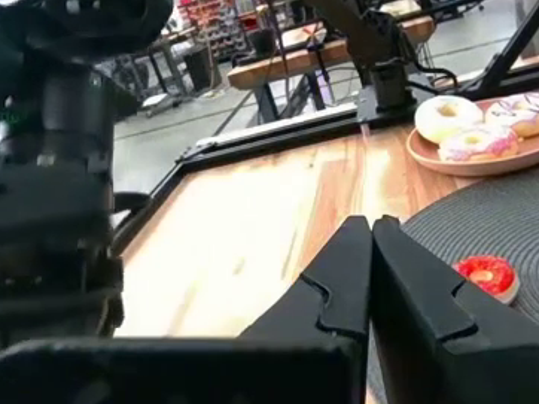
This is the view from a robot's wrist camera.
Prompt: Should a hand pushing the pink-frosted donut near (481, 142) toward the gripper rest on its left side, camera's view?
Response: no

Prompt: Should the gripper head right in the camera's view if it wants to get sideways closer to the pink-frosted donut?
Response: yes

